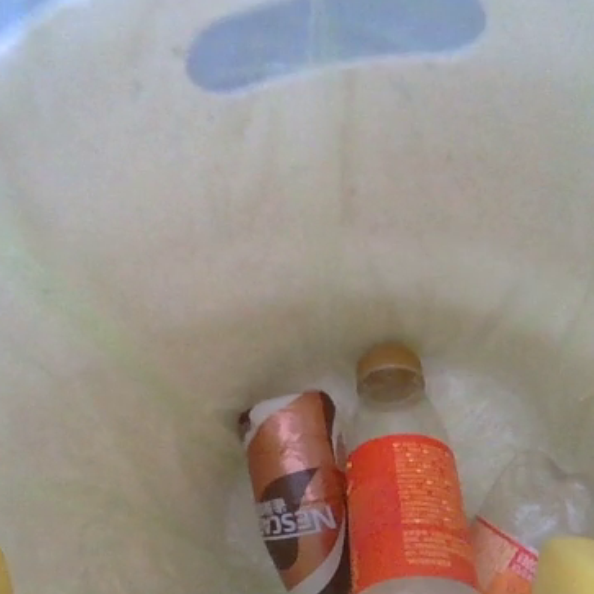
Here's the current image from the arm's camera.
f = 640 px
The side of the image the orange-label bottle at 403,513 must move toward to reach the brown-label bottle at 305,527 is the left.
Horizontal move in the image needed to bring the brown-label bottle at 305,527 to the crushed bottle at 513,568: right.
